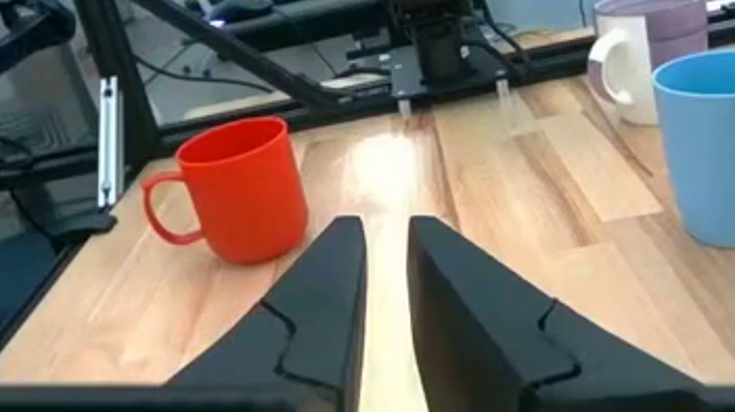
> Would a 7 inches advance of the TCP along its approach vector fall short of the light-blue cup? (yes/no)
Yes
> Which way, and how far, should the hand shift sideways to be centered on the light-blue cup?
Approximately 7.6 inches right.
